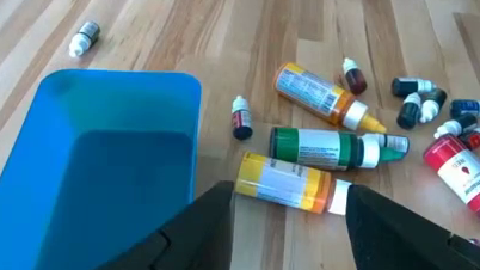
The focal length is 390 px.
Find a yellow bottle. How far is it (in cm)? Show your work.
Position in the image: (325, 98)
Edge pixels: (276, 74), (385, 130)
Apparent size = √((385 − 276)² + (130 − 74)²) = 123 px
Physical size ≈ 12.2 cm
Depth = focal length × physical size ÷ apparent size = 390 × 12.2 ÷ 123 = 38.7 cm
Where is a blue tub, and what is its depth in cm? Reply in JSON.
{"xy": [97, 180], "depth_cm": 32.5}
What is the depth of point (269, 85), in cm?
42.2
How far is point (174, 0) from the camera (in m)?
0.505
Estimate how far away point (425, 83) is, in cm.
42.5
